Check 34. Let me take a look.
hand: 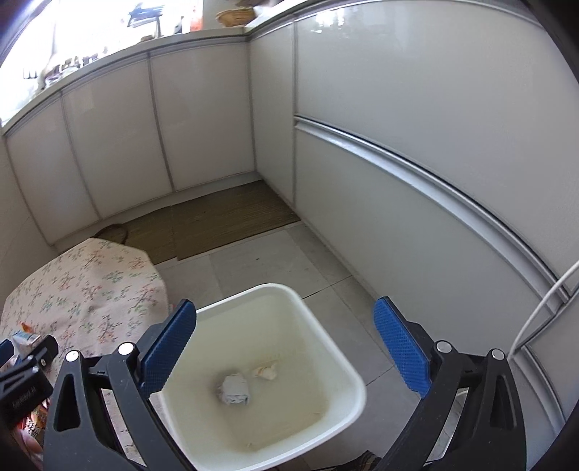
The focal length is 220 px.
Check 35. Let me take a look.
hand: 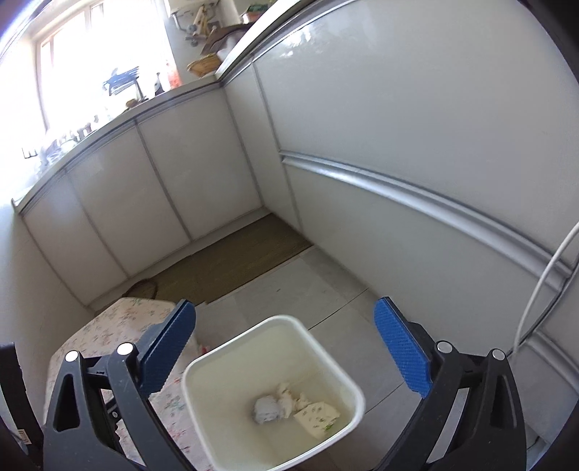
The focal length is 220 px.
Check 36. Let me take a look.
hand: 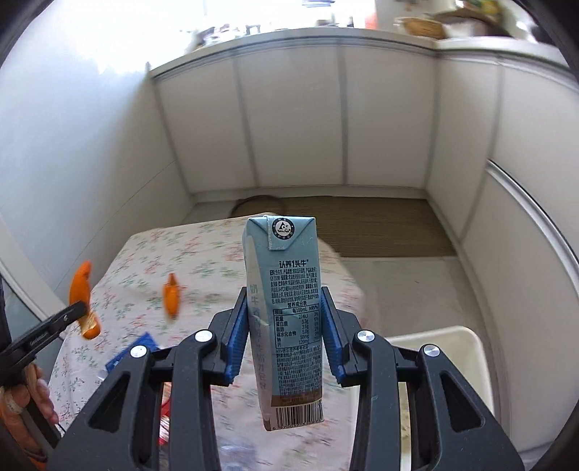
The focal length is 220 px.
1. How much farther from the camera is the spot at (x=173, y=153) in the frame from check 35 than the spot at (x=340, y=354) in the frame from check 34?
58.2 cm
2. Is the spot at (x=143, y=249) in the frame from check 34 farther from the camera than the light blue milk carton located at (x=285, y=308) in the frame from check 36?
Yes
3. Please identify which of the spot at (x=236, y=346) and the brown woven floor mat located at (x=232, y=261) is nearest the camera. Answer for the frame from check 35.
The spot at (x=236, y=346)
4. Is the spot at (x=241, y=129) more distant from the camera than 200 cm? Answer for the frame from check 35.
No
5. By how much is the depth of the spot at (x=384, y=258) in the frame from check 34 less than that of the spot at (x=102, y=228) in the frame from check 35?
33.2 cm
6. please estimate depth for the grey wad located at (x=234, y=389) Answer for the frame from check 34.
About 36.8 cm
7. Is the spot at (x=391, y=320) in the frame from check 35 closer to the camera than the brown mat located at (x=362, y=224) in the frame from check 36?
Yes
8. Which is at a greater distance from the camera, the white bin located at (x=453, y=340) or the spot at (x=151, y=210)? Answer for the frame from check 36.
The spot at (x=151, y=210)
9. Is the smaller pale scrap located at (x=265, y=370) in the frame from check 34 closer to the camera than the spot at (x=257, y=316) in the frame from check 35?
Yes
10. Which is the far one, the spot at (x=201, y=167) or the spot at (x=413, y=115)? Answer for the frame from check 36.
The spot at (x=201, y=167)
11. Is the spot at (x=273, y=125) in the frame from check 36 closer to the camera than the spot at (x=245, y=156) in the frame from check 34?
Yes
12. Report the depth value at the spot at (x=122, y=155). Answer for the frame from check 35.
About 70.3 cm
